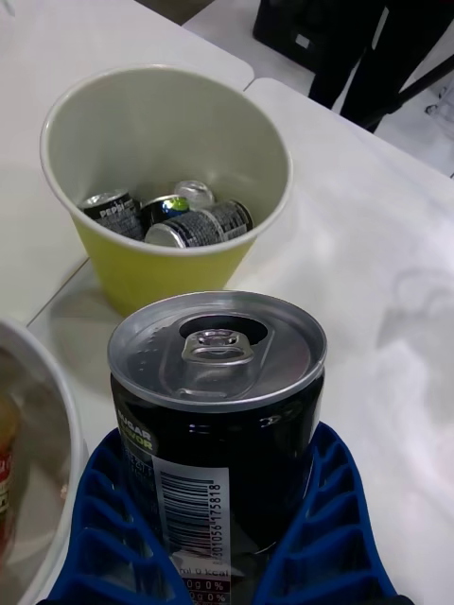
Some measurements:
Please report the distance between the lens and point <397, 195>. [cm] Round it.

66 centimetres

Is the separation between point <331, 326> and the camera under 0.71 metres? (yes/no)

Yes

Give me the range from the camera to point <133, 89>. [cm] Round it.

35 centimetres

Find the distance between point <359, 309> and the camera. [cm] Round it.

55 centimetres

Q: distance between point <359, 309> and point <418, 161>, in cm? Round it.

37 centimetres

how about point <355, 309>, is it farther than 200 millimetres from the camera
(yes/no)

Yes

